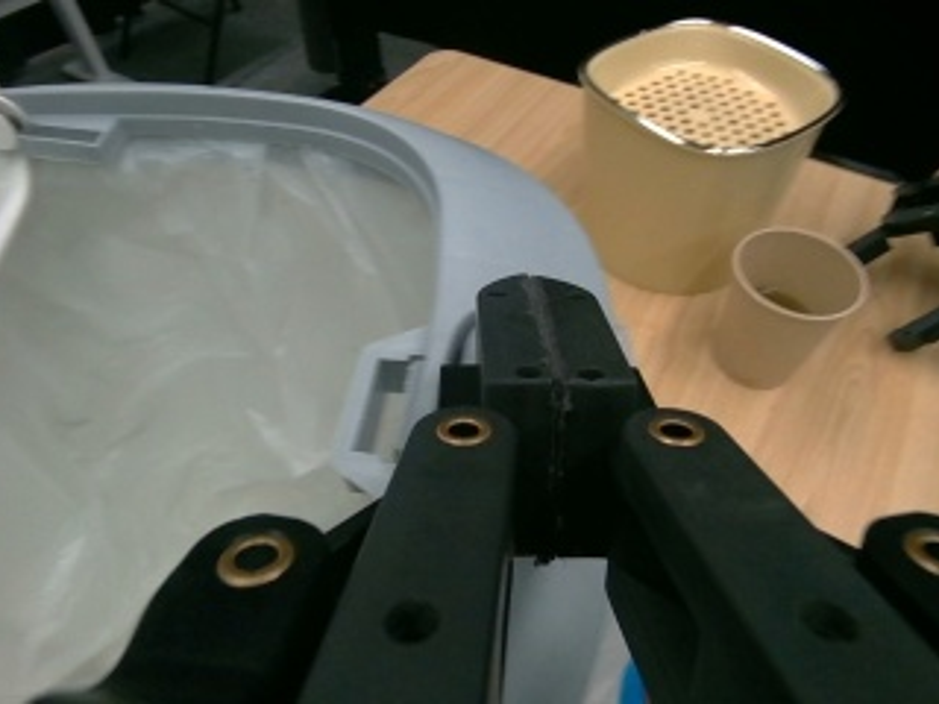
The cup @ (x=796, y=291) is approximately 0.07 m in width.
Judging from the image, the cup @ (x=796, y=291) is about 0.10 m long.
